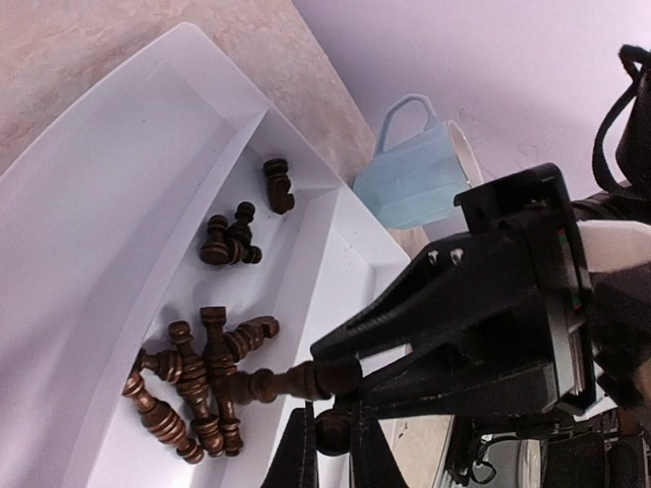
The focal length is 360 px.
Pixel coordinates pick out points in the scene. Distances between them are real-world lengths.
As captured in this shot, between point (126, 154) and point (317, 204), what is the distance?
14.1cm

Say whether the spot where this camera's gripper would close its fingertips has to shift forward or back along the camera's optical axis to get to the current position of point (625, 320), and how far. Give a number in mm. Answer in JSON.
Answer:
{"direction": "back", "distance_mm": 34}

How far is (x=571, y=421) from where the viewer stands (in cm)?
31.4

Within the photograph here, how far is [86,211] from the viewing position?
143 mm

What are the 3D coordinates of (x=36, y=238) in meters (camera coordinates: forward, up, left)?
(0.121, 0.003, 0.126)

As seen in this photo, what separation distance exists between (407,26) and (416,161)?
0.810 ft

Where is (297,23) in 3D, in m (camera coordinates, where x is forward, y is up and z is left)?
(0.367, 0.259, 0.034)

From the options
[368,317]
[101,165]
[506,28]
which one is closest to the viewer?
[368,317]

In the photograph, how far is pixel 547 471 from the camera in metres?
1.330

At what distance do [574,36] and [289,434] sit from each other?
1.628ft

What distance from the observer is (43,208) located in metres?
0.126

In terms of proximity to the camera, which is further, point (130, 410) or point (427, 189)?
point (427, 189)

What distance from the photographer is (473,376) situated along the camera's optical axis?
0.355ft

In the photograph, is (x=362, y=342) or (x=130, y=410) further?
(x=130, y=410)

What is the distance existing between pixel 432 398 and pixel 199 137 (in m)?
0.193

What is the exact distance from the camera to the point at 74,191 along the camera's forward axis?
0.140 meters

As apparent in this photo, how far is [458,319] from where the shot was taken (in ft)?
0.341

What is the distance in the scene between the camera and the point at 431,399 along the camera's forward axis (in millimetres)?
111

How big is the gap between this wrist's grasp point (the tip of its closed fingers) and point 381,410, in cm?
2.8

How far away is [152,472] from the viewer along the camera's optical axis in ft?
0.426

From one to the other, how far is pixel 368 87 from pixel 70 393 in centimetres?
47.8

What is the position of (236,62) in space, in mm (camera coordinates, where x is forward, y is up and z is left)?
(263, 149, 74)

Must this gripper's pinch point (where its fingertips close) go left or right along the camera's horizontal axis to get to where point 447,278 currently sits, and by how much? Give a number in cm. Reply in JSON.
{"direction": "right", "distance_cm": 3.6}

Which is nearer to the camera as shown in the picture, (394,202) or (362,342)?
(362,342)

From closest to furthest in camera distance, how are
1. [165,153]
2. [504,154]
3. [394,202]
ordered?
[165,153], [394,202], [504,154]

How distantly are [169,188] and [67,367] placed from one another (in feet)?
0.356

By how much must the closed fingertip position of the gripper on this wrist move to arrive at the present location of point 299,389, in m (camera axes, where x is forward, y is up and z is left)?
(0.025, 0.000, 0.011)
